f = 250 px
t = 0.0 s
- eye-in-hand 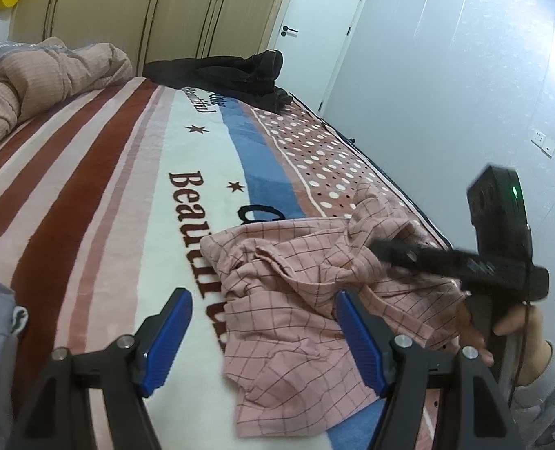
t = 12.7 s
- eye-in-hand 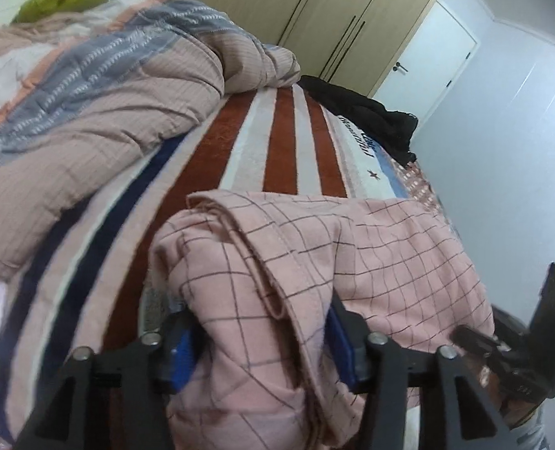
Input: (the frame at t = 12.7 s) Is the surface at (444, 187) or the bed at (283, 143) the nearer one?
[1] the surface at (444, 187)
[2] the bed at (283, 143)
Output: [2] the bed at (283, 143)
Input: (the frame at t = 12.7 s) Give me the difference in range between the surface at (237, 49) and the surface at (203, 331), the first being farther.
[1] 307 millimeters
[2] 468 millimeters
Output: [2] 468 millimeters
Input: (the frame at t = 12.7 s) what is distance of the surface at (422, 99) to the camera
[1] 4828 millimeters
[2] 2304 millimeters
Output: [2] 2304 millimeters
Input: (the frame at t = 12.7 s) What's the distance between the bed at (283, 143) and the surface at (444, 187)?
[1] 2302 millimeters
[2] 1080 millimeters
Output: [1] 2302 millimeters
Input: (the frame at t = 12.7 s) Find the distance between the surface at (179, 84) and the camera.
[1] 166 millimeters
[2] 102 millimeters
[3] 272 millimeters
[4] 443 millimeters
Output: [4] 443 millimeters
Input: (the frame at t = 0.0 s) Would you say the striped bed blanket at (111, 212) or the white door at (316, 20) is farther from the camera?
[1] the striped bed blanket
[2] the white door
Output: [2] the white door
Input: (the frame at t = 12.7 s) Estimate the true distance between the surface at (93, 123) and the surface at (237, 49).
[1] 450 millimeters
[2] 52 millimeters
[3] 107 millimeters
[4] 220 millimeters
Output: [1] 450 millimeters
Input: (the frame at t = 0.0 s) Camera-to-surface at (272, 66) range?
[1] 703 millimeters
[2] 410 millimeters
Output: [1] 703 millimeters
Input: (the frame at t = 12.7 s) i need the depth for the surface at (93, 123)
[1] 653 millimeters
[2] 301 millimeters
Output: [2] 301 millimeters
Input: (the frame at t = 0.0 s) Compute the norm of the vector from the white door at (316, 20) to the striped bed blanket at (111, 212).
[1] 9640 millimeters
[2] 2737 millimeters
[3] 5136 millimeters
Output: [2] 2737 millimeters
